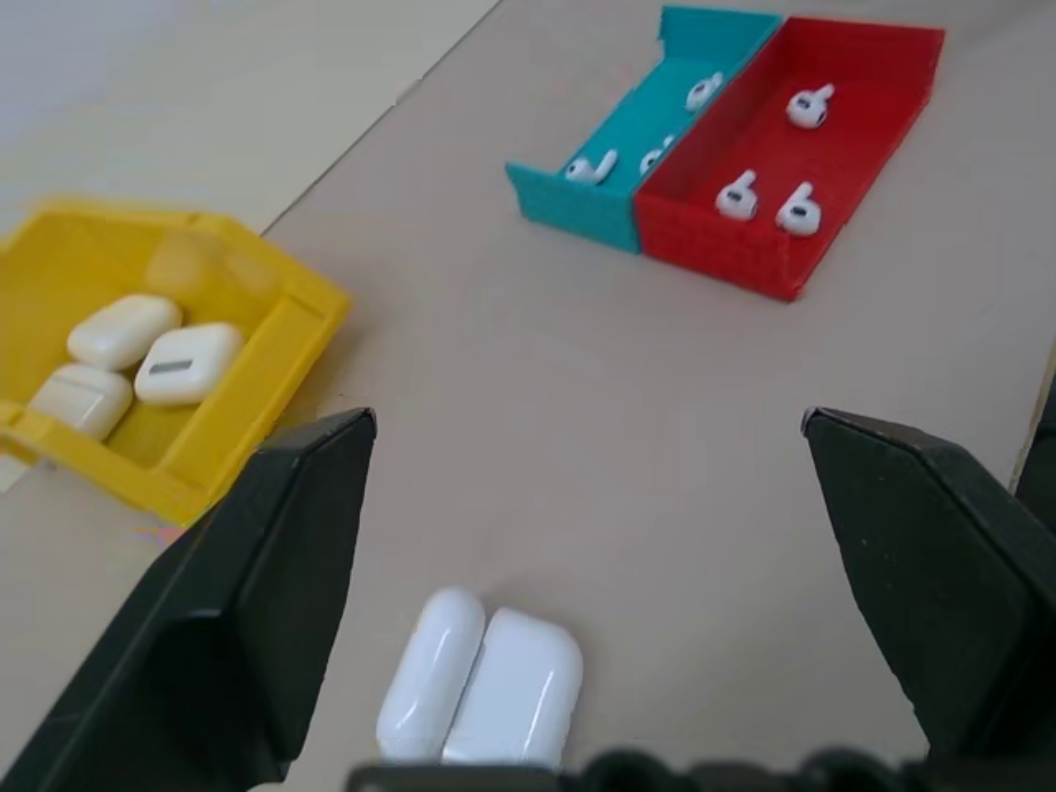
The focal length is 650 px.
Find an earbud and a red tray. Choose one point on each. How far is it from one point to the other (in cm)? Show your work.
Earbud: pixel (809, 108), depth ≈ 30.4 cm
Red tray: pixel (878, 66), depth ≈ 30.7 cm
Offset in the image plane ≈ 4.1 cm
Depth offset = 30.7 - 30.4 = 0.3 cm
Straight-line distance = √(offset in the image plane² + depth offset²) = √(4.1² + 0.3²) = 4.1 cm
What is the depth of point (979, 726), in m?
0.065
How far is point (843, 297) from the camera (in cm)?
25.3
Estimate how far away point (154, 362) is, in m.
0.308
